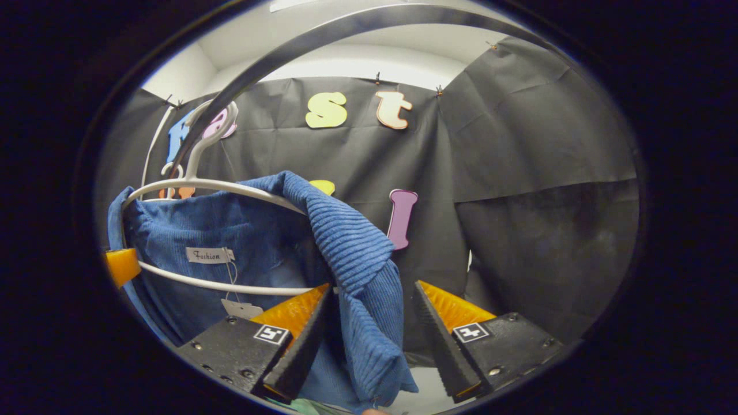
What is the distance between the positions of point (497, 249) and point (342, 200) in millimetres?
640

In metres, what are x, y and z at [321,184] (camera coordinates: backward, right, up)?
(-0.664, -0.183, 0.116)

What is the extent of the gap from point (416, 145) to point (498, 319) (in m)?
0.88

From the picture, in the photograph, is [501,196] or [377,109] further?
[377,109]

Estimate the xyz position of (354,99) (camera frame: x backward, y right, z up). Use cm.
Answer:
(-77.7, -8.3, 65.3)

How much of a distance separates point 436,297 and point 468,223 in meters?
0.74

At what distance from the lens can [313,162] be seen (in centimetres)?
68.6

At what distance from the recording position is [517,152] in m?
0.45

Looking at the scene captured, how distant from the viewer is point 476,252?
0.71 m

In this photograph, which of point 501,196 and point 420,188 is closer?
point 501,196

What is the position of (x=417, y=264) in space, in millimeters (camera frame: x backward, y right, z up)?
(-746, 200, -258)

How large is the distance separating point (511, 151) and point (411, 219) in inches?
20.39

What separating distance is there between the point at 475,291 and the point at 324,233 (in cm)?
87.2

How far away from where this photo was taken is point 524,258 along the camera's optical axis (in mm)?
435

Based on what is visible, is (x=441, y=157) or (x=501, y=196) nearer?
(x=501, y=196)

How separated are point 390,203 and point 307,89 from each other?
0.77 m

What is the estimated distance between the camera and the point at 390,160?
775mm

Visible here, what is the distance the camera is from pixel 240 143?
1.906ft

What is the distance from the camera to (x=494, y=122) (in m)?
0.53

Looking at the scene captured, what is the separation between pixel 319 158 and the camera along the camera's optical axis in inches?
27.36

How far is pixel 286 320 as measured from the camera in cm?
8.0
